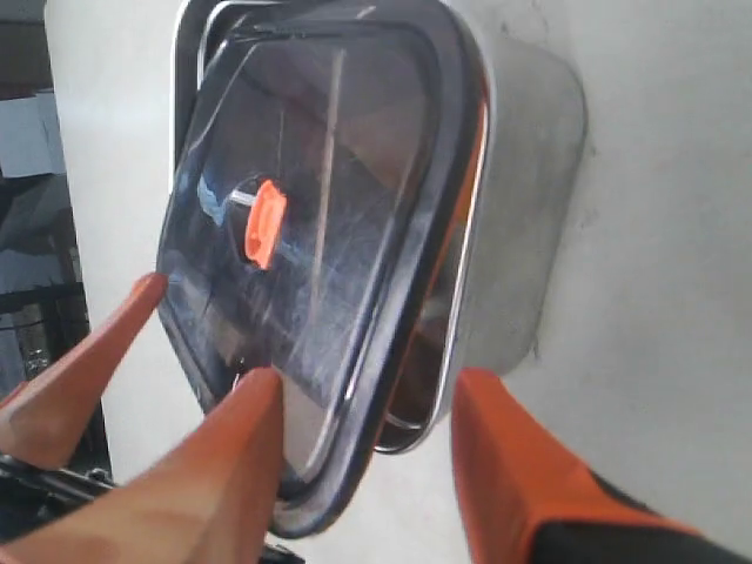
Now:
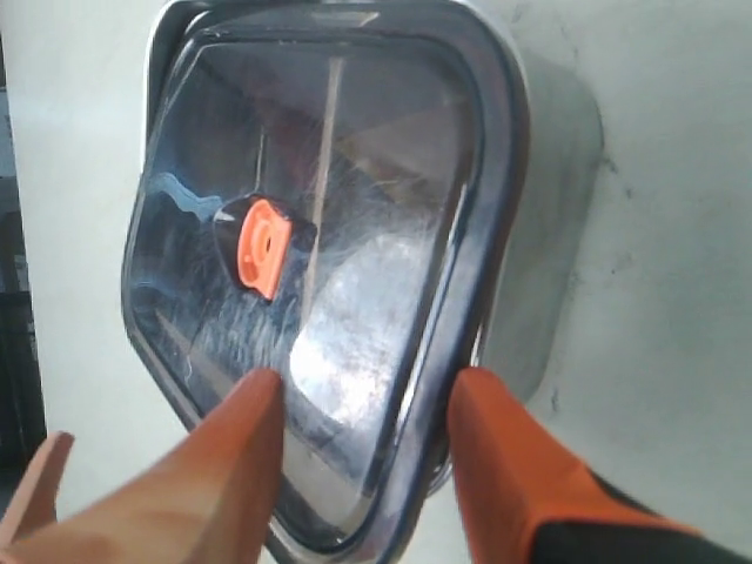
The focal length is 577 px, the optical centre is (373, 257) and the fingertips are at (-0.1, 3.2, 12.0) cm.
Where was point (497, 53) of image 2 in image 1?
[459, 40]
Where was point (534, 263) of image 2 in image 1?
[514, 239]
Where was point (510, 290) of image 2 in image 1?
[486, 265]
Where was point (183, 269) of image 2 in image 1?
[203, 248]
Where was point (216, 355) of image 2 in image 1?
[220, 320]
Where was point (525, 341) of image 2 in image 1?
[510, 305]
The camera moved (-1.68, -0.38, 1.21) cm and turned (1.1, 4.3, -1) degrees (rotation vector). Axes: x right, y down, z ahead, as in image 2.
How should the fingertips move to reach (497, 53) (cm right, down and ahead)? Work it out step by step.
Same point in image 1: (459, 40)
Lens distortion: small
Corrected for the turn = (459, 40) rotated by (-1.1, -4.3, 1) degrees = (418, 55)
Disparity in x = 418 - 497 = -79 px
Pixels from centre = 418 - 373 = 45 px
Depth = (focal length * move right - pixels from centre * move ahead) / disparity = (577 * (-1.68) - 45 * 1.21) / (-79) = (-969.36 - 54.45) / (-79) = -1023.81 / (-79) = 13.0 cm
Right of the camera = (x - centre x) * depth / focal length = (497 - 373) * 13.0 / 577 = 2.8 cm
Down from the camera = (y - centre y) * depth / focal length = (53 - 257) * 13.0 / 577 = -4.6 cm
From the fingertips = (right, down, depth) - fingertips = (2.8, -4.6, 13.0) - (-0.1, 3.2, 12.0) = (2.9, -7.8, 1.0) cm
Is that point where the fingertips would close? no
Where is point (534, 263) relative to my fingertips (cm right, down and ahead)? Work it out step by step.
Same point in image 1: (514, 239)
Lens distortion: small
Corrected for the turn = (514, 239) rotated by (-1.1, -4.3, 1) degrees = (469, 252)
Disparity in x = 469 - 534 = -65 px
Pixels from centre = 469 - 373 = 96 px
Depth = (focal length * move right - pixels from centre * move ahead) / disparity = (577 * (-1.68) - 96 * 1.21) / (-65) = (-969.36 - 116.16) / (-65) = -1085.52 / (-65) = 16.7 cm
Right of the camera = (x - centre x) * depth / focal length = (534 - 373) * 16.7 / 577 = 4.7 cm
Down from the camera = (y - centre y) * depth / focal length = (263 - 257) * 16.7 / 577 = 0.2 cm
From the fingertips = (right, down, depth) - fingertips = (4.7, 0.2, 16.7) - (-0.1, 3.2, 12.0) = (4.8, -3.0, 4.7) cm
Is that point where the fingertips would close? no
